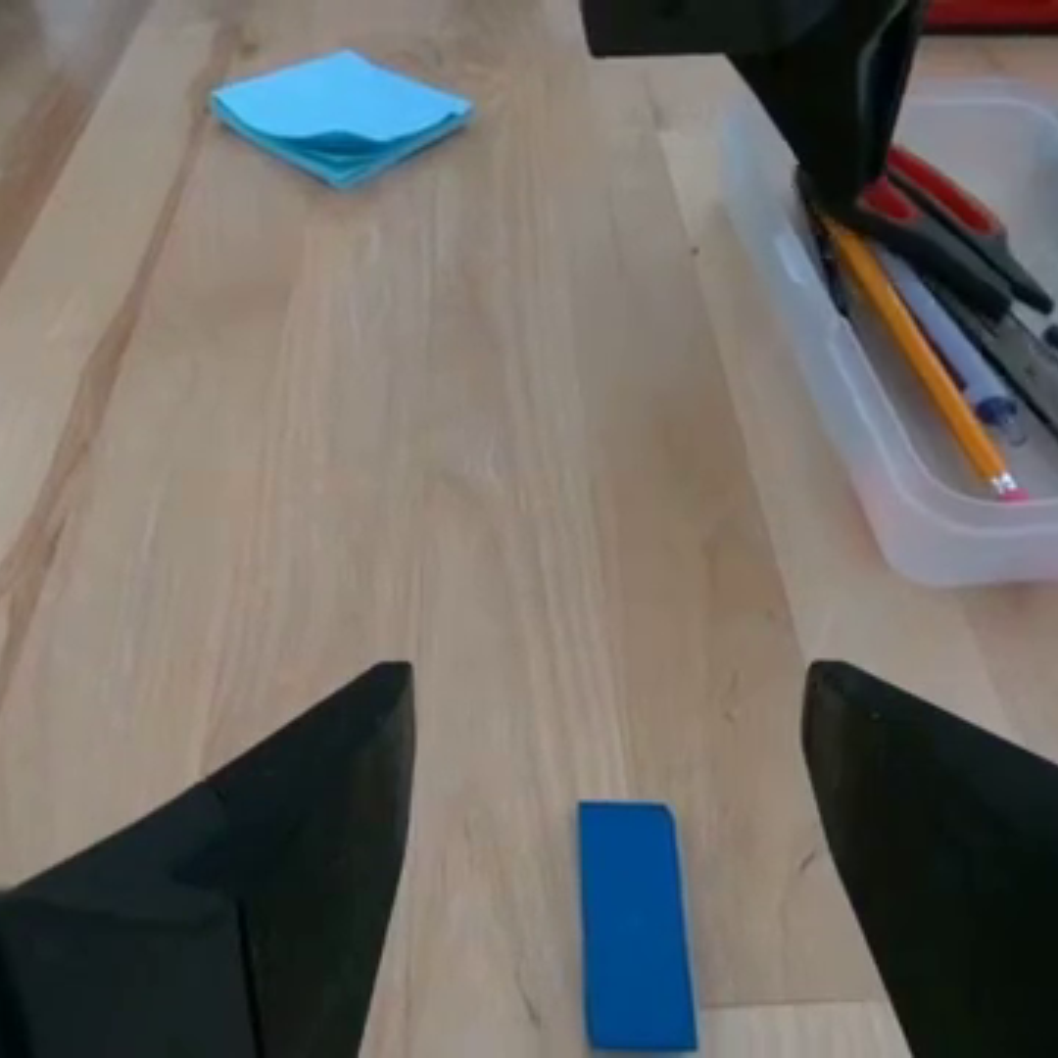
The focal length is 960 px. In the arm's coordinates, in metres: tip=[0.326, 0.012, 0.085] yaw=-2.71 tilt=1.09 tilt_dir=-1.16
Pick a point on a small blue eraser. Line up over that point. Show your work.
Small blue eraser: at (636, 918)
Spot straight below the gripper: (547, 974)
Offset right in the picture: about 0.018 m
Offset up in the picture: about 0.010 m
Picture right, in the arm's axes = (cos(yaw), sin(yaw)) = (cos(-2.71), sin(-2.71)) = (-0.908, -0.418)
Picture up, in the arm's axes = (-sin(yaw), cos(yaw)) = (0.418, -0.908)
Move = offset right * picture right + offset up * picture up = 0.018 * (-0.908, -0.418) + 0.010 * (0.418, -0.908) = (-0.012, -0.017) m
New position = tip + move = (0.326, 0.012) + (-0.012, -0.017) = (0.314, -0.005) m
Distance to move = sqrt((-0.012)^2 + (-0.017)^2) = 0.021 m
Lined up before the move (within 0.02 m)? 0.021 >= 0.02, so no
